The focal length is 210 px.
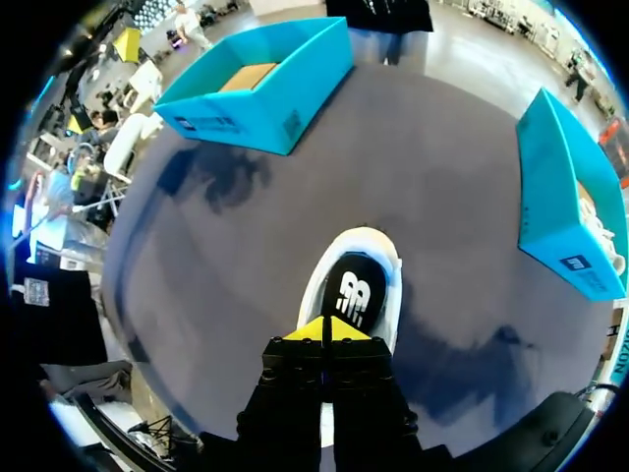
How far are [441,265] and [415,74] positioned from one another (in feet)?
1.389

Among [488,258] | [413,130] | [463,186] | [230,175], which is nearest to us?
[488,258]

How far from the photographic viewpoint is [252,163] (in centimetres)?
33.0

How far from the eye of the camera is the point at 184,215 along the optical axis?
33.7 centimetres

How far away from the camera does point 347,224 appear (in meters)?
0.279

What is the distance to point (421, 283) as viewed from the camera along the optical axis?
0.247 m

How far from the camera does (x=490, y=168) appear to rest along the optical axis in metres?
0.257

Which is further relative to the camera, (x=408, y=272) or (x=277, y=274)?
(x=277, y=274)

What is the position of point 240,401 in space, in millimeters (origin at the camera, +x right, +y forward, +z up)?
(-147, 245, -267)

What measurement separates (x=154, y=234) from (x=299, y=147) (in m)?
0.376

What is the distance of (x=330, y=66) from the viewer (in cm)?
28.3

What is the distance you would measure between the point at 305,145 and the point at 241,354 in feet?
1.156

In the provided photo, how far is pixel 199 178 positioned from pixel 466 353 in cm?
56.0

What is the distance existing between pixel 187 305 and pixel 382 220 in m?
0.358

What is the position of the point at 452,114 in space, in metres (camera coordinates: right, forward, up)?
(0.238, 0.289, 0.244)

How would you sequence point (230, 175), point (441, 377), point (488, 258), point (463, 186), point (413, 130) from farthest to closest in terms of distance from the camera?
point (230, 175) → point (413, 130) → point (463, 186) → point (488, 258) → point (441, 377)

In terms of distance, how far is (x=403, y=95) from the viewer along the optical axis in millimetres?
313

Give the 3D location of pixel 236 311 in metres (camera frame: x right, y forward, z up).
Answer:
(-0.140, 0.279, -0.105)

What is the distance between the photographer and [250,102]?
0.202 m

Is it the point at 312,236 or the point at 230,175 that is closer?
the point at 312,236

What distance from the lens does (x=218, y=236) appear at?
0.311 metres

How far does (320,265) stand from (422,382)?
0.222 meters
